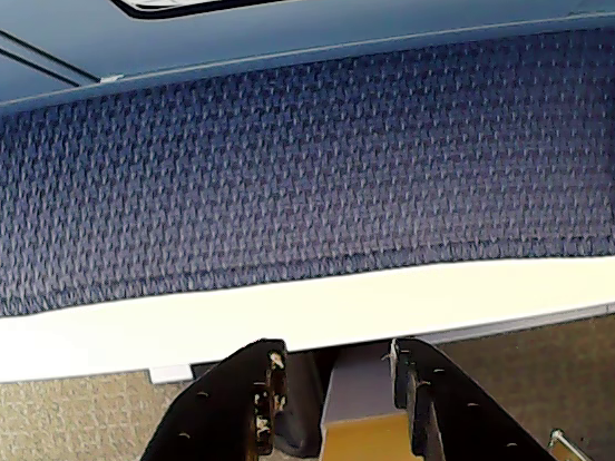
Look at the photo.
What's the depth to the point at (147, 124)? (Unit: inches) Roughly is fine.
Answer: I'd estimate 14 inches.
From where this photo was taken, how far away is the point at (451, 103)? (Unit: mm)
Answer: Maybe 342 millimeters.
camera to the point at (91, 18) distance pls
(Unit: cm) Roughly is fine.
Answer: 26 centimeters.
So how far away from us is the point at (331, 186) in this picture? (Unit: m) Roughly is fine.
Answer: Estimated at 0.35 meters.
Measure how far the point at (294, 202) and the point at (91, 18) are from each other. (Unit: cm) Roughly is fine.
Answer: Close to 13 centimeters.
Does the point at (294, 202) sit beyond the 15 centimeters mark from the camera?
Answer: yes
